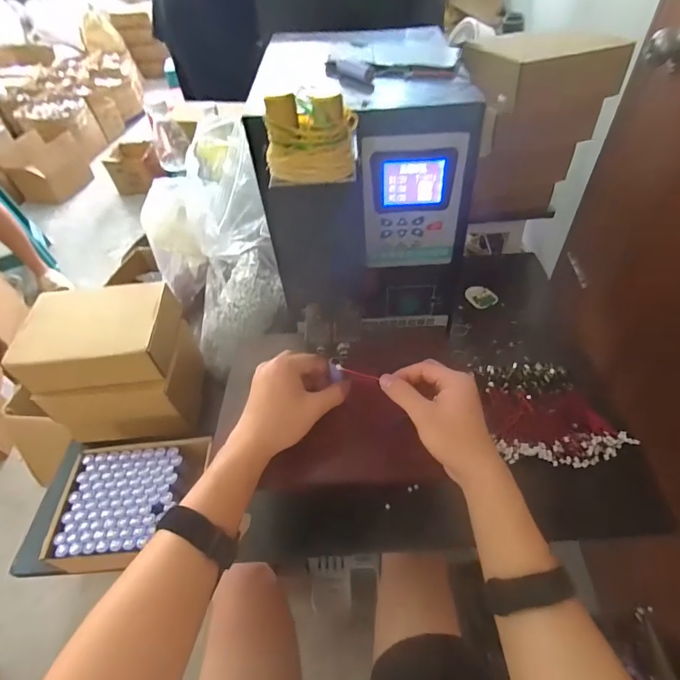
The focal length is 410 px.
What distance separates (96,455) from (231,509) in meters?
0.276

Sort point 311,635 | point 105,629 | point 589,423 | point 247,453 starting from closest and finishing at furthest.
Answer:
1. point 105,629
2. point 247,453
3. point 589,423
4. point 311,635

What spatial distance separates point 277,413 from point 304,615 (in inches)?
32.40

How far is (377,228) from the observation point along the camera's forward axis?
492 millimetres

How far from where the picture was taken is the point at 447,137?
0.425 metres

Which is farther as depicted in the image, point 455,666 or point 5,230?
point 5,230

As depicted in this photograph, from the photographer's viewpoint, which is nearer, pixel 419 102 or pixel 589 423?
pixel 419 102

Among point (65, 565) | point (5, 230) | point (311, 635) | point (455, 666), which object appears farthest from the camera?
point (5, 230)

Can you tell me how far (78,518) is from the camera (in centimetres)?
47.7

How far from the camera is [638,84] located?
0.901 meters

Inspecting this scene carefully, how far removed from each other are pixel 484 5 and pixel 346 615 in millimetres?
2238

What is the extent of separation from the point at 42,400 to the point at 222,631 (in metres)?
0.384

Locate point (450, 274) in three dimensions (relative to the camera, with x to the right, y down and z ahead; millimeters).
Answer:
(151, -86, 554)

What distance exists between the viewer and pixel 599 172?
40.87 inches

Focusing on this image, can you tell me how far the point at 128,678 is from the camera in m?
0.262

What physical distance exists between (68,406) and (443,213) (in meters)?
0.528

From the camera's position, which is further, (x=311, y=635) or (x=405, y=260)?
(x=311, y=635)

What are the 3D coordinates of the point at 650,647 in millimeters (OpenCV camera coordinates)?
(582, 576, 677)

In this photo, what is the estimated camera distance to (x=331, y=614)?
95.5cm

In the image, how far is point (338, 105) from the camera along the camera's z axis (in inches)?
12.23

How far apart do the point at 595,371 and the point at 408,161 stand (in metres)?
0.782

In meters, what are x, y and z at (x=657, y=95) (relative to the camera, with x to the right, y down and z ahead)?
(0.644, -0.491, 0.838)

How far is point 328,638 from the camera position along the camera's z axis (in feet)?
3.059
